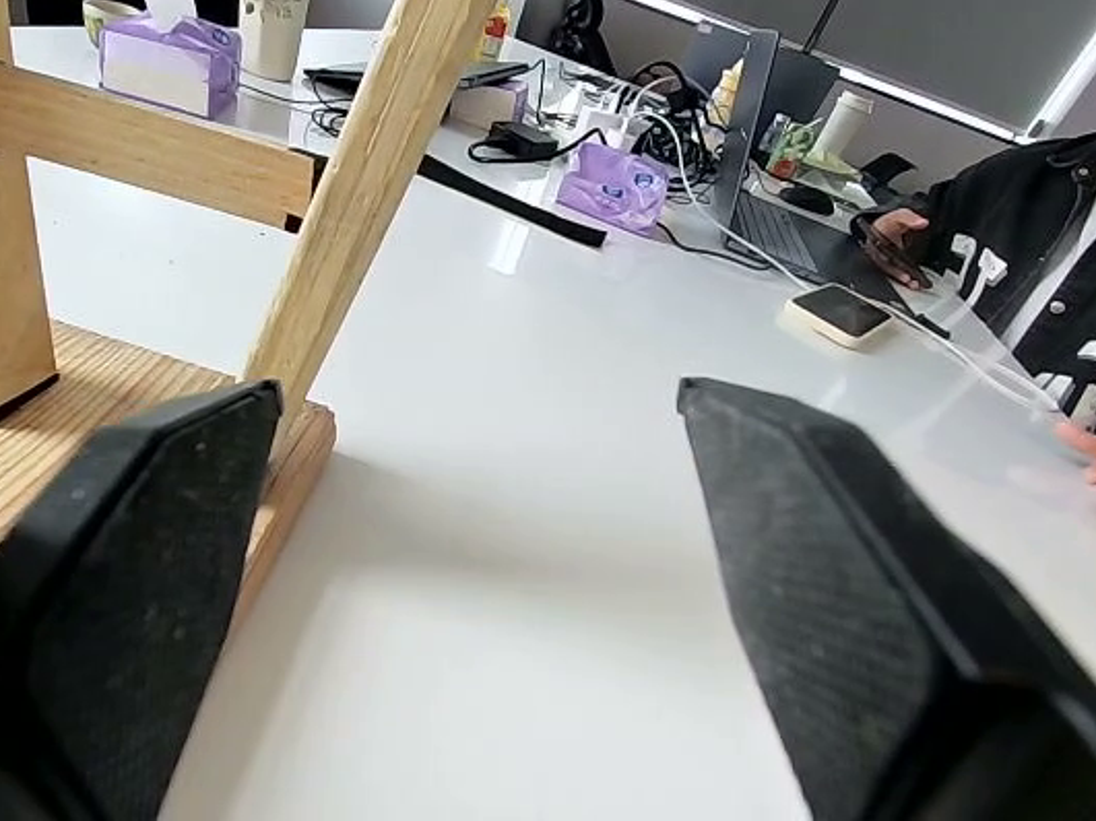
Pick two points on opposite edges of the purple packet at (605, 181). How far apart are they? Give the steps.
Physical span ≈ 10.8 cm
Opposite edges: (572, 168), (664, 205)
Span in the image = √((664 − 572)² + (205 − 168)²) = 99 px
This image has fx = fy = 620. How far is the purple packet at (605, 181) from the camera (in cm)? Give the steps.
Depth = focal length × physical span ÷ span in the image = 620 × 10.8 ÷ 99 = 67.6 cm
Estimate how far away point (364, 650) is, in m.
0.22
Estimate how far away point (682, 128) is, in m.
0.83
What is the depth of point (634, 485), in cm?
33.8
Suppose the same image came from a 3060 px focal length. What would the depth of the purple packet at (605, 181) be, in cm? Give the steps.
Depth = focal length × physical span ÷ span in the image = 3060 × 10.8 ÷ 99 = 333.8 cm
